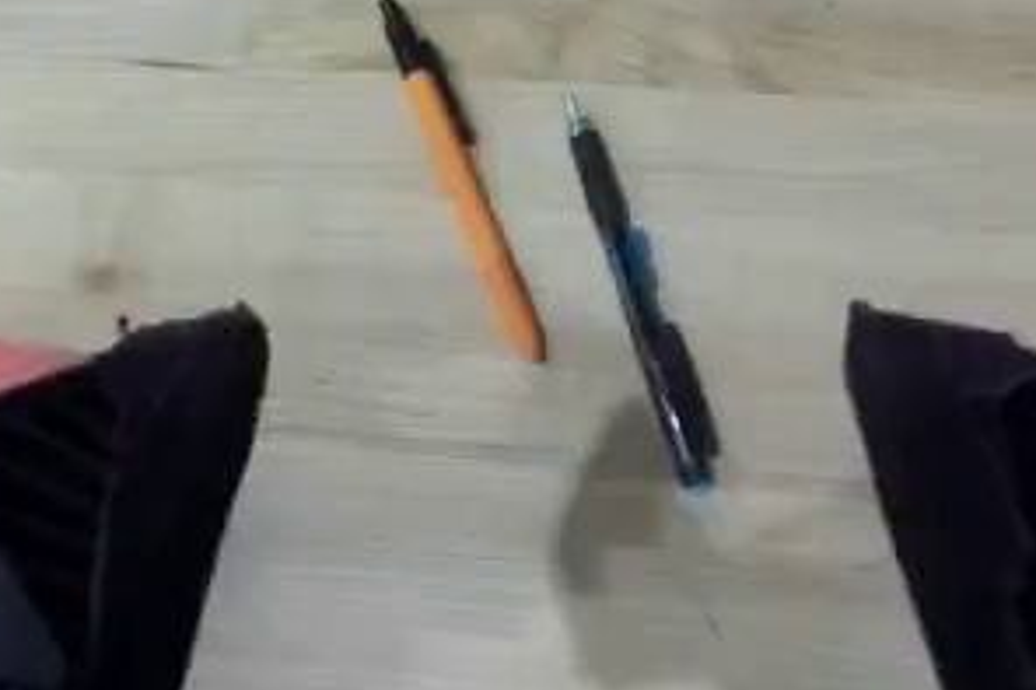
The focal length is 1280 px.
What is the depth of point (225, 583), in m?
0.442
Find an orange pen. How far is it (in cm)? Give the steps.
Location: (460, 190)
Opposite edges: (397, 0), (536, 363)
Span in pixels = √((536 - 397)² + (363 - 0)²) = 389 px
True span ≈ 14.5 cm
Depth = focal length · true span / span in pixels = 1280 · 14.5 / 389 = 47.7 cm
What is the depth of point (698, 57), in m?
0.456
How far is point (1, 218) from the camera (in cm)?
48.6
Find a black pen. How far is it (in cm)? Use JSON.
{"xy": [635, 299], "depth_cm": 43.6}
